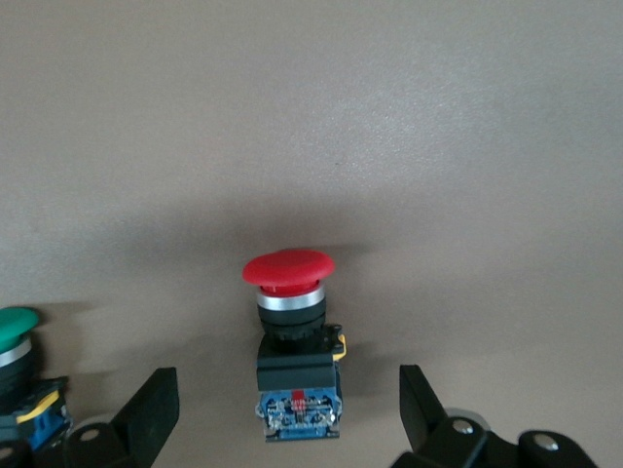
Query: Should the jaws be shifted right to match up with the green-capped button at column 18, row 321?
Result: No
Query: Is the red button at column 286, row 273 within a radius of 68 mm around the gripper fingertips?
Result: Yes
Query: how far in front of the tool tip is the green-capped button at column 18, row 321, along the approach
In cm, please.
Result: 1.2 cm
